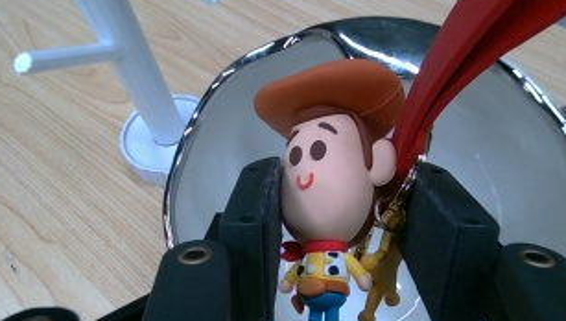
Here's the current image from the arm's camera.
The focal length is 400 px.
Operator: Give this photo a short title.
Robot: Toy cowboy between gripper jaws
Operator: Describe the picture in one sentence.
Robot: A black gripper is around a small cowboy figure with an orange-brown hat and a red strap, above a shiny-rimmed round object on a light wood surface, with a white stand nearby.
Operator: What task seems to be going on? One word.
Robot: Grasping
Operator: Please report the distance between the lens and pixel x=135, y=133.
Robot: Roughly 24.7 cm.
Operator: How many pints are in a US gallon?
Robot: 8 pints
